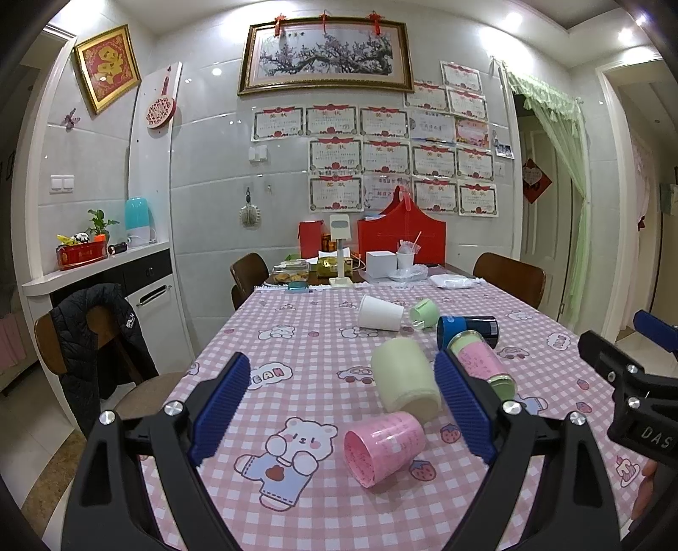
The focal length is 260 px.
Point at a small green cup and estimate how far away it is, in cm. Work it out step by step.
Position in the image: (425, 313)
Opposite edges: (422, 300), (426, 329)
Size in the image = √((426 − 422)² + (329 − 300)²) = 29 px
True size ≈ 6.2 cm
Distance from the camera = focal length × true size / size in the image = 260 × 6.2 / 29 = 55.6 cm
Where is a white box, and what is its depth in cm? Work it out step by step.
Position in the image: (380, 265)
Opposite edges: (365, 265), (396, 265)
Size in the image = 396 − 365 = 31 px
True size ≈ 11.8 cm
Distance from the camera = focal length × true size / size in the image = 260 × 11.8 / 31 = 99.0 cm
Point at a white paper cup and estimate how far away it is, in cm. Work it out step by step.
Position in the image: (380, 314)
Opposite edges: (358, 310), (402, 319)
Size in the image = √((402 − 358)² + (319 − 310)²) = 45 px
True size ≈ 9.2 cm
Distance from the camera = focal length × true size / size in the image = 260 × 9.2 / 45 = 53.2 cm
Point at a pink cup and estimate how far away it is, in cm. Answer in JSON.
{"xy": [384, 443], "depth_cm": 19.9}
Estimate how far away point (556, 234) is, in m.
1.683
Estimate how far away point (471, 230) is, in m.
1.371
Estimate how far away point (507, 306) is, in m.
0.636
